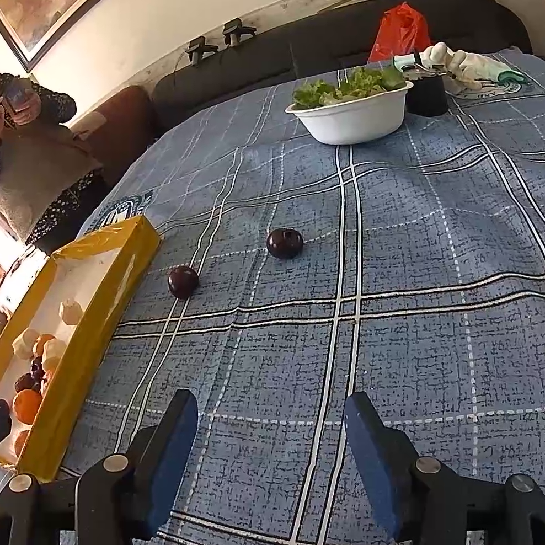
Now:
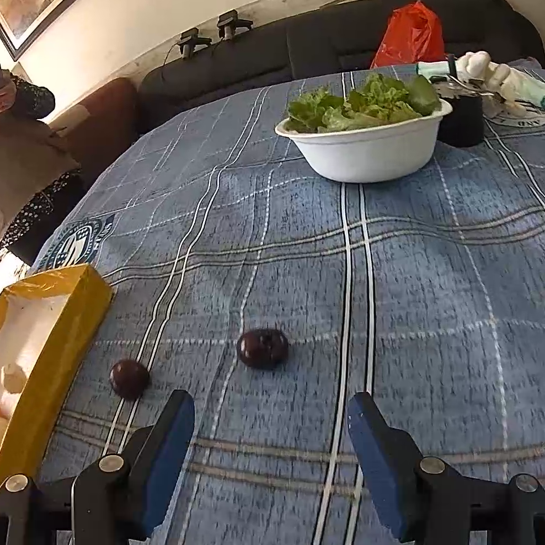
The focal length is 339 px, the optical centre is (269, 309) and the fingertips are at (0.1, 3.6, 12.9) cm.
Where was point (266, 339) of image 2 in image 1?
[288, 234]
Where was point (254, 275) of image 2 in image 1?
[275, 209]
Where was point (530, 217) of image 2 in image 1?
[473, 151]
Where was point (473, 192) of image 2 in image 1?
[431, 142]
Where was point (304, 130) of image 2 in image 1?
[305, 108]
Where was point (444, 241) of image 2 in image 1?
[409, 172]
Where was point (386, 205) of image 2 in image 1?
[368, 156]
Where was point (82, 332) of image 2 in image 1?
[138, 266]
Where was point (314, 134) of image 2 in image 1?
[310, 109]
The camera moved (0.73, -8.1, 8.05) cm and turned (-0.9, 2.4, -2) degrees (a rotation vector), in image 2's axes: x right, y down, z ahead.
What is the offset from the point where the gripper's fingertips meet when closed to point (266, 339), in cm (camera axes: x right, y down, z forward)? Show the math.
Same point in image 1: (288, 234)
Lens distortion: small
Without the rotation = (288, 234) rotated by (0.9, -2.4, 2) degrees = (277, 229)
Shift in y = 229 − 339 = -110 px
Pixels from centre = 229 − 309 = -80 px
Depth = (focal length × move down − pixels from centre × move ahead) ÷ shift = (339 × (-8.1) − (-80) × 8.05) ÷ (-110) = (-2745.9 − (-644)) ÷ (-110) = -2101.9 ÷ (-110) = 19.1 cm
Right of the camera = (x − centre x) × depth ÷ focal length = (266 − 269) × 19.1 ÷ 339 = -0.2 cm
Down from the camera = (y − centre y) × depth ÷ focal length = (339 − 309) × 19.1 ÷ 339 = 1.7 cm
From the fingertips = (right, down, depth) − fingertips = (-0.2, 1.7, 19.1) − (0.1, 3.6, 12.9) = (-0.3, -1.9, 6.2) cm
Would closing now pinch that exact spot? no
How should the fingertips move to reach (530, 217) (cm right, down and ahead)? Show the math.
Same point in image 1: (473, 151)
Lens distortion: too large to triangulate
Estimated depth ≈ 17.5 cm
Right of the camera ≈ 18.0 cm
Down from the camera ≈ -6.4 cm
From the fingertips = (right, down, depth) − fingertips = (18.0, -6.4, 17.5) − (0.1, 3.6, 12.9) = (17.9, -10.0, 4.6) cm
Would closing now pinch that exact spot? no
